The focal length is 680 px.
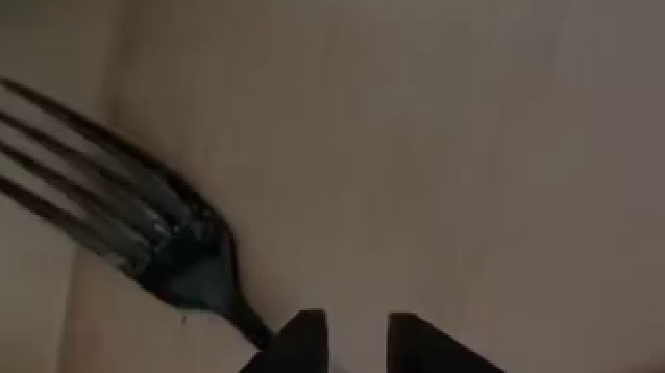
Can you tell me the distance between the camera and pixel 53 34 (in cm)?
12.7

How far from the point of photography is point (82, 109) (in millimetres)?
128

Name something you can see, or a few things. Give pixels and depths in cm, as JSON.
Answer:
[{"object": "teal-handled fork", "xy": [103, 211], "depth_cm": 13.0}]

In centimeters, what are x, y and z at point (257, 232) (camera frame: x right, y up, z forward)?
(-1.5, -0.9, 13.2)

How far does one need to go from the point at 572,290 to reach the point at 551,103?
0.120 ft

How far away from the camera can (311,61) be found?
0.417ft

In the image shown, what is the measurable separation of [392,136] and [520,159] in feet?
0.08

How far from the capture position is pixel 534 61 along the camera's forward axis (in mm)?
127

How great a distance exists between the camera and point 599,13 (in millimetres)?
125

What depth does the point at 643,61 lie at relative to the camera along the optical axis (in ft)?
0.41

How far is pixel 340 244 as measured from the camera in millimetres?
132

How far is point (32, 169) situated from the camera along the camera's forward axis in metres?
0.13

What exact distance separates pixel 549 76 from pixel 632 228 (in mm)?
33

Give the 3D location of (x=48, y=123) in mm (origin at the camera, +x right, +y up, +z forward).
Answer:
(-55, 12, 128)
